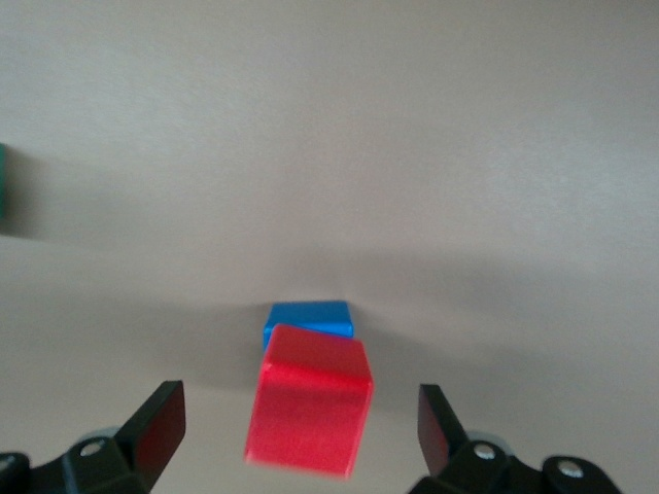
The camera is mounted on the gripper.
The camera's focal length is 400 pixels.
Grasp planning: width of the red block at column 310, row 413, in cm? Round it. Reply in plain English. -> 5 centimetres wide.
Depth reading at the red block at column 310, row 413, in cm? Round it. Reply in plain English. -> It's 17 centimetres away.
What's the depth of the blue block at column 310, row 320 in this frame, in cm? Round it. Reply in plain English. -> That's 23 centimetres.
